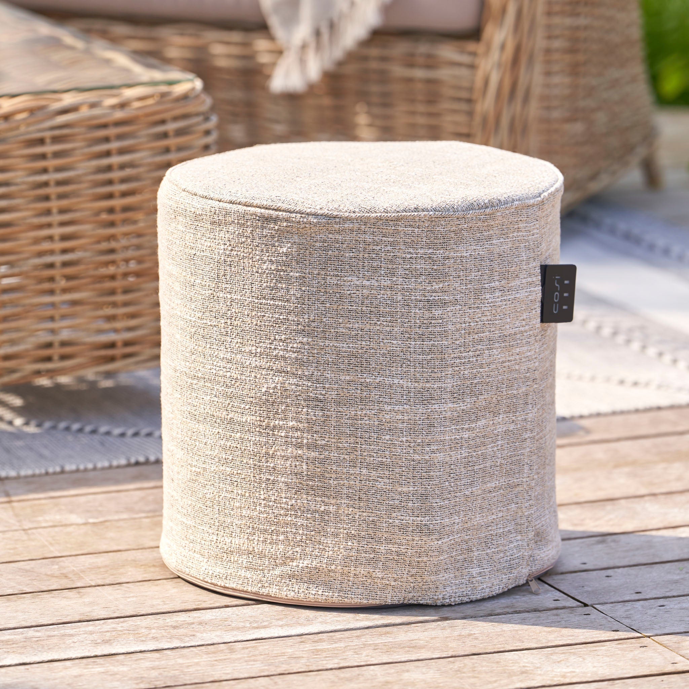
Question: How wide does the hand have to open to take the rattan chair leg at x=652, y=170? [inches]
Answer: 1.9 in

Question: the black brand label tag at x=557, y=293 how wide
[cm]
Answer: 3.3 cm

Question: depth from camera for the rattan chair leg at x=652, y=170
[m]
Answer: 3.978 m

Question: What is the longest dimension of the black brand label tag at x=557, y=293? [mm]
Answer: 58 mm

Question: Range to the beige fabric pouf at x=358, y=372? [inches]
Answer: 65.3 in

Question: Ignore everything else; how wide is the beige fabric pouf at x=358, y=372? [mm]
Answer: 387 mm

